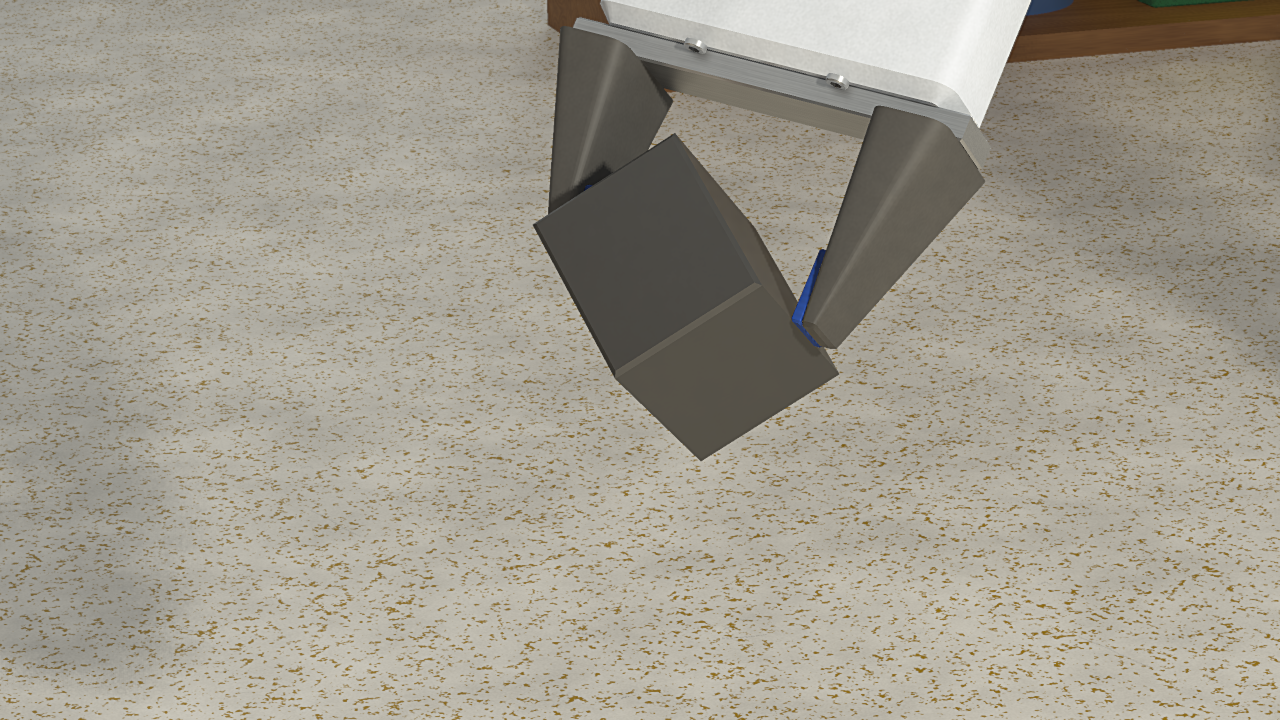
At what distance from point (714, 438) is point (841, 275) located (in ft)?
0.170

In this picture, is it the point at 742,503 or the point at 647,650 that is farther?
the point at 742,503

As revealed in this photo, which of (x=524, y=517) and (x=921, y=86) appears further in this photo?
(x=524, y=517)

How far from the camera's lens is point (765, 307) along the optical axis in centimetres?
70.0

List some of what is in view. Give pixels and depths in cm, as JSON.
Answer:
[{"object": "block", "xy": [683, 298], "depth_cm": 69.6}]

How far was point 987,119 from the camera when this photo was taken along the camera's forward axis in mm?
1842

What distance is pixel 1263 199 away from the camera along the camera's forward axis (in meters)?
1.669

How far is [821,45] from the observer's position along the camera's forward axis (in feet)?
2.369

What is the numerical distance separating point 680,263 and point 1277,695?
44.3 cm

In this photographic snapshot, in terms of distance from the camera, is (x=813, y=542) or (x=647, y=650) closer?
(x=647, y=650)

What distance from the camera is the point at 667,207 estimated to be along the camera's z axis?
0.705 metres

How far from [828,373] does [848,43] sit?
0.070 metres

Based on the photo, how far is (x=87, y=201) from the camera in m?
1.707

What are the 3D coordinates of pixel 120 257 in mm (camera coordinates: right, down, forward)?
(-239, -47, 1605)

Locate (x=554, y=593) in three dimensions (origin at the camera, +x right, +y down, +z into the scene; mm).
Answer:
(-29, 79, 1177)

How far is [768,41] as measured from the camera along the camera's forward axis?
727 millimetres

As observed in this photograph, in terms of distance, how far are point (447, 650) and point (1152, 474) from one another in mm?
300

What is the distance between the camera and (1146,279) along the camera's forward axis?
1.538 metres
